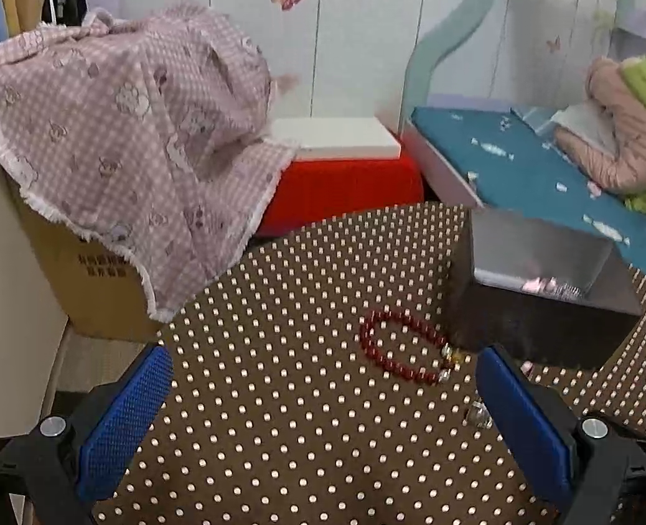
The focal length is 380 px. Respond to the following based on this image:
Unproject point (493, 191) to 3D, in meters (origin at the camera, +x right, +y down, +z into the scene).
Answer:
(0.489, -0.197, 1.002)

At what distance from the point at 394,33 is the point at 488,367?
1.485 m

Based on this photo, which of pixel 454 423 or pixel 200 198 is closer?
pixel 454 423

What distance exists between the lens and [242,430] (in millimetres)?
210

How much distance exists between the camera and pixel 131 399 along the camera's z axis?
8.5 centimetres

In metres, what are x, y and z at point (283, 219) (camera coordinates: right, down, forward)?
(-0.136, -0.147, 1.310)

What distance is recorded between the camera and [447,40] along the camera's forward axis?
1277mm

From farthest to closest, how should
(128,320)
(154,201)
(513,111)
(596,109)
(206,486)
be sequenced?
(513,111) → (596,109) → (128,320) → (154,201) → (206,486)

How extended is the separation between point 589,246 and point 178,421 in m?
0.343

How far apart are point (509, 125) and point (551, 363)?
1.457 meters

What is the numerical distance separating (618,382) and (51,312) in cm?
123.4

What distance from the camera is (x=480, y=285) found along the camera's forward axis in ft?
0.729

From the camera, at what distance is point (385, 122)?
1.510 meters

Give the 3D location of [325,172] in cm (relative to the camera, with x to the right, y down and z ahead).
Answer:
(0.7, -29.3, 122.5)

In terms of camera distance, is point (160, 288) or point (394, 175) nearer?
point (160, 288)

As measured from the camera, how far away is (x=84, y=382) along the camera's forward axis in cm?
92.1

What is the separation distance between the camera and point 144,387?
0.094 m

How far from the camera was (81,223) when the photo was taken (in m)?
0.719

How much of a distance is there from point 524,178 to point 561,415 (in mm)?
1207

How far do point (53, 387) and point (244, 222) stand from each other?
0.775m

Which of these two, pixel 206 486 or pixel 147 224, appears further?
pixel 147 224

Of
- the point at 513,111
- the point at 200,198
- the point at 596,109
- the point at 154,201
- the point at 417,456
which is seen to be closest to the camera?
the point at 417,456

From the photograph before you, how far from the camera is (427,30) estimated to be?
4.126 ft
